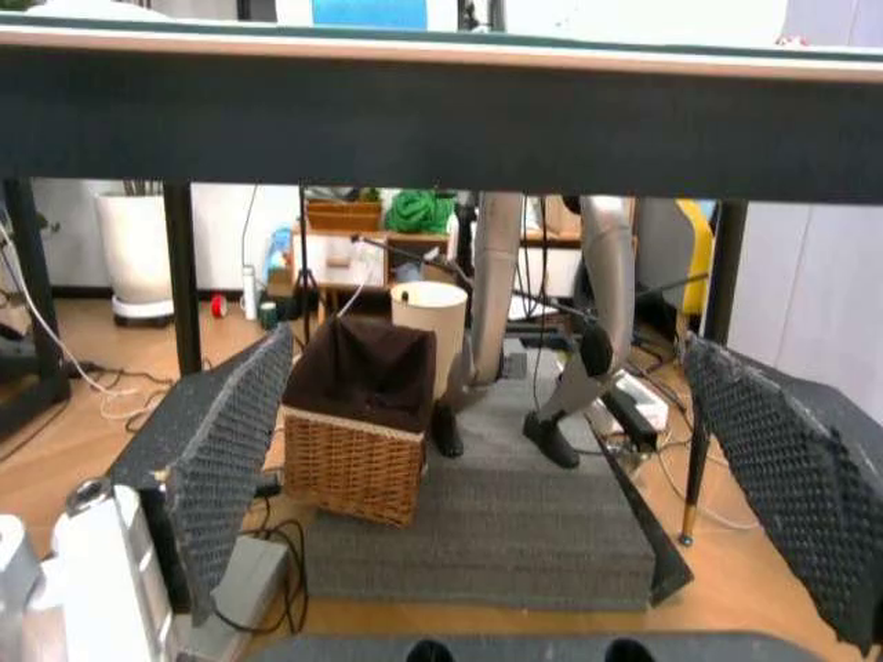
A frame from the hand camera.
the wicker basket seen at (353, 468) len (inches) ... 12
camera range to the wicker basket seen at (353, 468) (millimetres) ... 970
